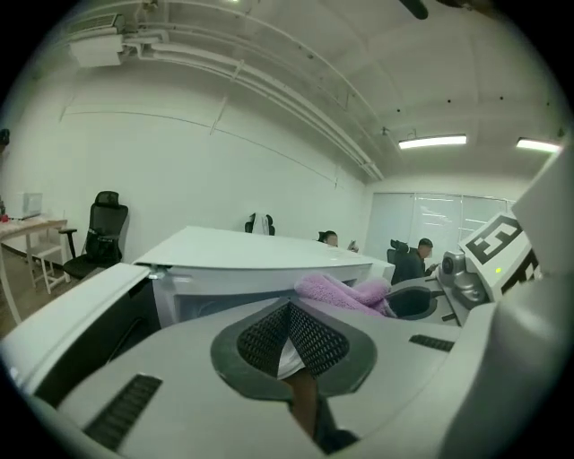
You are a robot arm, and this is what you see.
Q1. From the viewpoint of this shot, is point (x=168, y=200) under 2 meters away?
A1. Yes.

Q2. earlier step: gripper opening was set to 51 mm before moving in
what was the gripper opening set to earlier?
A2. 51 mm

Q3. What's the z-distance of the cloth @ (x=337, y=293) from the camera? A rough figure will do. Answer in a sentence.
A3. The depth is 0.1 meters.

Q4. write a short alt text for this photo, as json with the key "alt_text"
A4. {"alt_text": "fisheye view of a white-walled office with a purple fuzzy cloth near grey equipment, a black office chair and people in the background"}

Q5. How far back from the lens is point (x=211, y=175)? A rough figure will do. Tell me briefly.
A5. About 1.5 meters from the camera.

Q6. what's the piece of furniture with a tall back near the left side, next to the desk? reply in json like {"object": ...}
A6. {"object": "black office chair"}

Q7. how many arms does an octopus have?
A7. an octopus has eight arms.

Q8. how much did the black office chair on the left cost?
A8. i can't tell its price from a photo.

